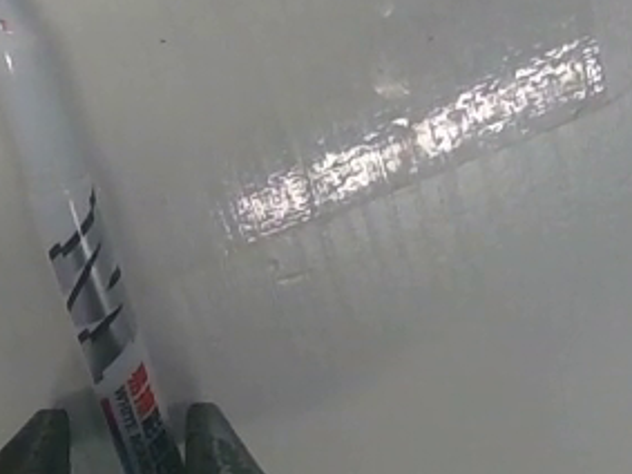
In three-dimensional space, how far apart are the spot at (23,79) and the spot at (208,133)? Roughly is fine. 29 millimeters
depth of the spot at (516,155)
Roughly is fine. 146 millimeters
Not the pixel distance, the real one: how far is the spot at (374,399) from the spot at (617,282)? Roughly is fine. 47 millimeters
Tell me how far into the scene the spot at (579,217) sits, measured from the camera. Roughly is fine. 153 millimeters
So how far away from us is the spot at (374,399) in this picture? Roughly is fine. 157 millimeters
